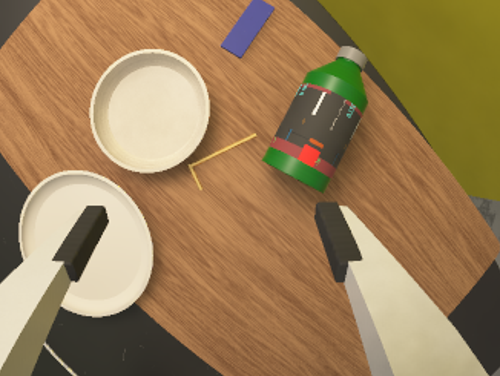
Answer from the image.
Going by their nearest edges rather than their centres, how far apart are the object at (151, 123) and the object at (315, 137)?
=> 0.06m
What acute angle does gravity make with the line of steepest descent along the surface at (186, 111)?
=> 90°
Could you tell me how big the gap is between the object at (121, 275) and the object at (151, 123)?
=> 0.02m
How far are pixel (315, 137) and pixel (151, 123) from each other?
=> 0.17m
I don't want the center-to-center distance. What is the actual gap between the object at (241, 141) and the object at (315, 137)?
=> 0.02m
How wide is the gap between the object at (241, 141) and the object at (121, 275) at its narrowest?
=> 0.06m
